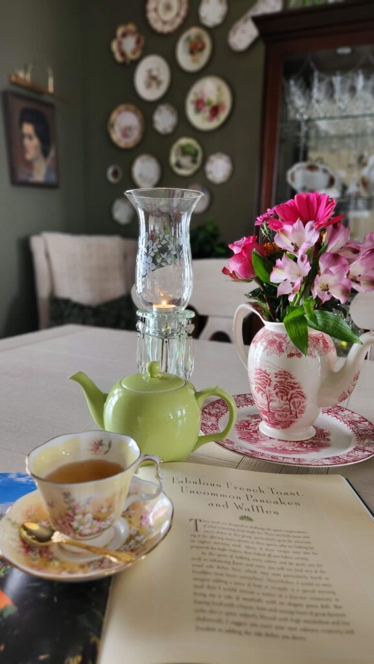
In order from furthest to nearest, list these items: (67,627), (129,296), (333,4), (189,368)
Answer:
1. (129,296)
2. (333,4)
3. (189,368)
4. (67,627)

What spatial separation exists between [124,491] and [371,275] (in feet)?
1.18

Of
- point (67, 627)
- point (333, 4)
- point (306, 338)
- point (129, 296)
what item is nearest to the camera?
point (67, 627)

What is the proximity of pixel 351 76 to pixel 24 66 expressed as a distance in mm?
1665

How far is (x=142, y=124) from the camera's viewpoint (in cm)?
291

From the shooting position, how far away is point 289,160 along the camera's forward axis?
2.29m

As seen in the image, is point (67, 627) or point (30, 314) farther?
point (30, 314)

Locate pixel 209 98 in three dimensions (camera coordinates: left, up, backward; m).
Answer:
(-0.13, 1.32, -2.70)

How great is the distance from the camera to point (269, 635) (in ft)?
1.08

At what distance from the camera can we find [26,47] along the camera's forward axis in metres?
2.52

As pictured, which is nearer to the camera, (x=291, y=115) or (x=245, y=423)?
(x=245, y=423)

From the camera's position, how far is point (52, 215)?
9.45ft

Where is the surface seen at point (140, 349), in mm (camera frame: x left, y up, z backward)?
(77, -30, -799)

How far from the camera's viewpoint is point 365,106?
2217mm

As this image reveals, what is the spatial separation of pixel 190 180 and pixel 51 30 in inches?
45.2

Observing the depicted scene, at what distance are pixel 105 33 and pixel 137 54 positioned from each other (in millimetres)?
284

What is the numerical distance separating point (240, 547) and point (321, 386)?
27 centimetres

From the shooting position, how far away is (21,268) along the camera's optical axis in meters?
2.62

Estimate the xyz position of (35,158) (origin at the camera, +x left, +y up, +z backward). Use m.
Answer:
(0.84, 0.96, -2.63)

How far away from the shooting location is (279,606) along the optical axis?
0.35 m

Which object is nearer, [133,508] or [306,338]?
[133,508]

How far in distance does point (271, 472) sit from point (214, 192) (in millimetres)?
2436

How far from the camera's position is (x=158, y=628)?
1.08ft
